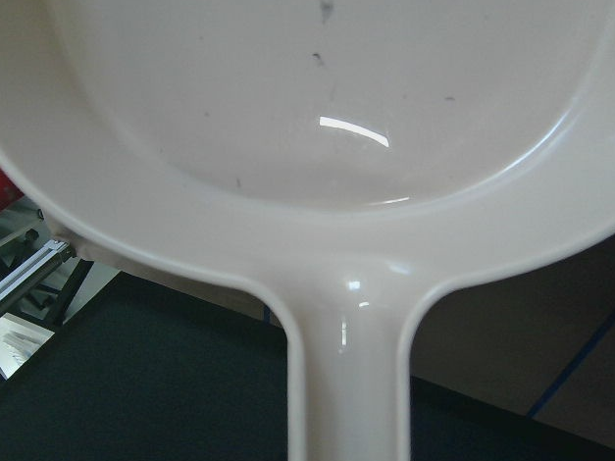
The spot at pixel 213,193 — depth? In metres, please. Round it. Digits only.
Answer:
0.17
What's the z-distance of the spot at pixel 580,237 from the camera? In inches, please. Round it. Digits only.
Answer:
5
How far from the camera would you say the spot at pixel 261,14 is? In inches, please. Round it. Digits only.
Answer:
6
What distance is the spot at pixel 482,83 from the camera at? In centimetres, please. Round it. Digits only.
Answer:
16
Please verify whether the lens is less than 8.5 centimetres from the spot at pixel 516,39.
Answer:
Nope.
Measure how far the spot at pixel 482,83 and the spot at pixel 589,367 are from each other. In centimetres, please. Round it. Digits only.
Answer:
48
